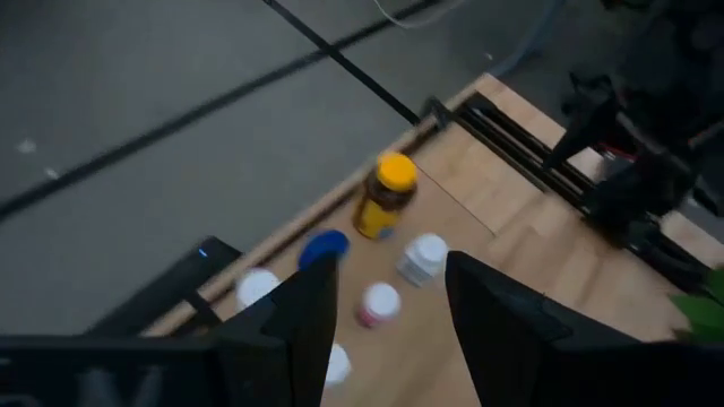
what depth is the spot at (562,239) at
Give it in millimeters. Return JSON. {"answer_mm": 683}
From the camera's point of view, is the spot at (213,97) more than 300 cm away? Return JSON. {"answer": false}
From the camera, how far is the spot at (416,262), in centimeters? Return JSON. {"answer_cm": 47.2}
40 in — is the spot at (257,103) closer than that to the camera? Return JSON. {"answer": false}
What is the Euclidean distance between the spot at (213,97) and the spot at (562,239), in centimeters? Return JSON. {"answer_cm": 164.2}
